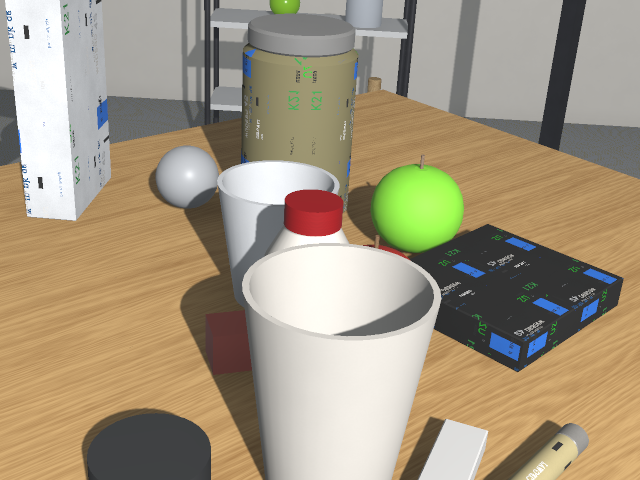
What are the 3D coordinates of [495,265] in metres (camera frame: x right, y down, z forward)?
(0.116, 0.017, 0.574)

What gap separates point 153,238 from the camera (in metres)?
0.632

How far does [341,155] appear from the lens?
2.122 feet

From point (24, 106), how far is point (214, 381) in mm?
268

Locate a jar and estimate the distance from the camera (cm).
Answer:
(300,93), 60.9 cm

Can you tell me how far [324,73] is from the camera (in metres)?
0.606

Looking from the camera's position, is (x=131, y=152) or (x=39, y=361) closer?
(x=39, y=361)

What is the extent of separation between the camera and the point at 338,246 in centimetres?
40.1

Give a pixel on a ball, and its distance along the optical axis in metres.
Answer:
(187, 177), 0.653 metres

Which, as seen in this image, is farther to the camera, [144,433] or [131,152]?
[131,152]

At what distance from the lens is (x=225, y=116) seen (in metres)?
2.858

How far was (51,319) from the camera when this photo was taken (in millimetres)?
525

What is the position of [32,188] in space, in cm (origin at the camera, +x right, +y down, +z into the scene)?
(-21.3, -3.8, 64.2)

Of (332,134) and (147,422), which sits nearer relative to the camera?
(147,422)

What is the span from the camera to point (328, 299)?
409 millimetres

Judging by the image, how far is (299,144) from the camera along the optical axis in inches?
24.61

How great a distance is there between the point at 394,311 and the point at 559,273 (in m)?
0.210

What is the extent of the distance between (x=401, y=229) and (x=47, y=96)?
266 millimetres

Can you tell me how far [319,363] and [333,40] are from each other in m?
0.326
